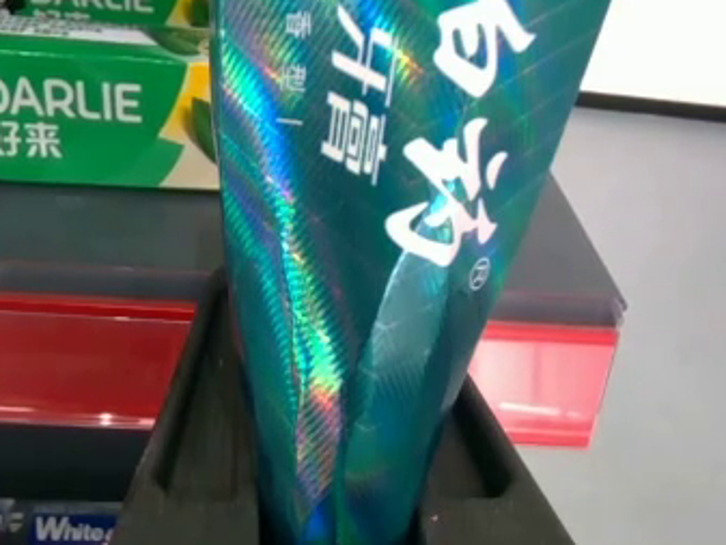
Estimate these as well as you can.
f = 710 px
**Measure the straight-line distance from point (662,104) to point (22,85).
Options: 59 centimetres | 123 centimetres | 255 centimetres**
255 centimetres

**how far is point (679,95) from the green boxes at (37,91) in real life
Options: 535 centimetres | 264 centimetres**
264 centimetres

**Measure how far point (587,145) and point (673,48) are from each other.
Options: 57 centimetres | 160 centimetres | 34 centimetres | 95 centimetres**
57 centimetres

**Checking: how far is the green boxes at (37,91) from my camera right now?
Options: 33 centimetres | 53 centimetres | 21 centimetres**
21 centimetres

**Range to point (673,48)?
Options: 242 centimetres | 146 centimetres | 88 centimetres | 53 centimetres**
242 centimetres

